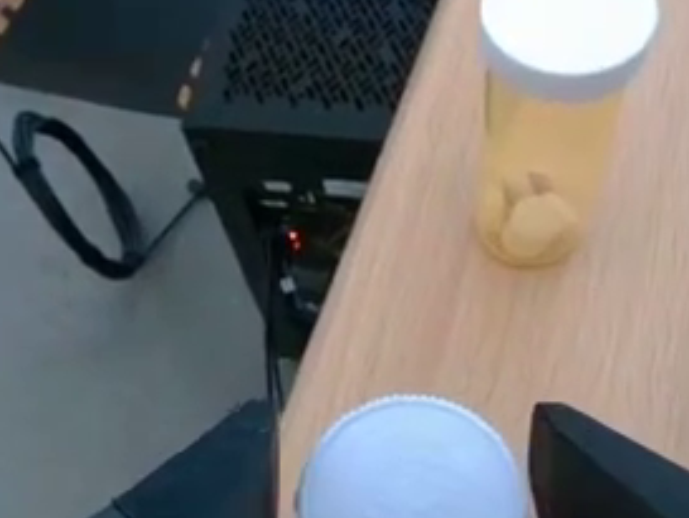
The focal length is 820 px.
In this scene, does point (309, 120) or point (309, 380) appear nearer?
point (309, 380)

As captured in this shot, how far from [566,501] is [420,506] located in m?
0.02

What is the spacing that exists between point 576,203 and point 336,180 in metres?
0.63

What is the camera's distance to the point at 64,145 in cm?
130.6

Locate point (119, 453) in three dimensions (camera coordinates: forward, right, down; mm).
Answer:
(1186, -332, 287)

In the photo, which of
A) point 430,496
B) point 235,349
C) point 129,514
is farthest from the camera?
point 235,349

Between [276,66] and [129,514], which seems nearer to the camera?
[129,514]

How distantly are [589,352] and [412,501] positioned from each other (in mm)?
84

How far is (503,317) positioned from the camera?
0.564 feet

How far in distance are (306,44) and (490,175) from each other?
2.141 ft

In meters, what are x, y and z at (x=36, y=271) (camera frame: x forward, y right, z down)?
(1.352, -0.514, 0.022)

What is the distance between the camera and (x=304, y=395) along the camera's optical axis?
16.7cm

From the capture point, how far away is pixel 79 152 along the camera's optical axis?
130.5 centimetres

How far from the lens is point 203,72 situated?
77.7 cm

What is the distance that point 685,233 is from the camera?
178 millimetres

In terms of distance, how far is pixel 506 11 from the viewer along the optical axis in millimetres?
132

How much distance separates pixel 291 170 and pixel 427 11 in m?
0.20

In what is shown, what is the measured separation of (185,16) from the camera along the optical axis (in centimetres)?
158.2

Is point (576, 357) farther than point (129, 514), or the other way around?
point (576, 357)

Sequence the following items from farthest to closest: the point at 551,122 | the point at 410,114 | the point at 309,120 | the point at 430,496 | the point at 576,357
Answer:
the point at 309,120, the point at 410,114, the point at 576,357, the point at 551,122, the point at 430,496

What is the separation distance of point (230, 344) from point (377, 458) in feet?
3.86

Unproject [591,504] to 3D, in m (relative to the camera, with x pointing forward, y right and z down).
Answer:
(0.084, 0.026, 0.025)

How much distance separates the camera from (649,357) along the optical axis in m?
0.16
